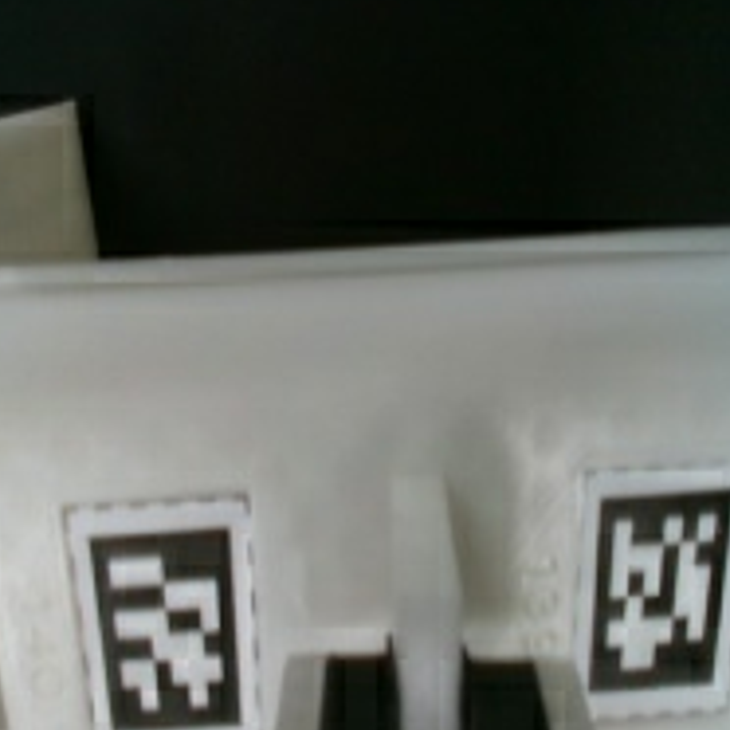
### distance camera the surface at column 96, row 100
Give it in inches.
5.6 inches.

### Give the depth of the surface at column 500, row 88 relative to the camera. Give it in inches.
5.6 inches.

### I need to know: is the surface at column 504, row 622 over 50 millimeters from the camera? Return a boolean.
True

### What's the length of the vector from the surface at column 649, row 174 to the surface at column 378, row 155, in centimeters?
6.5 centimeters.

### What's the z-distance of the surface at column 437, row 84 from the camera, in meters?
0.143 meters.

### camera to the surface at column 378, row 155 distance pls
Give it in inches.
5.7 inches.

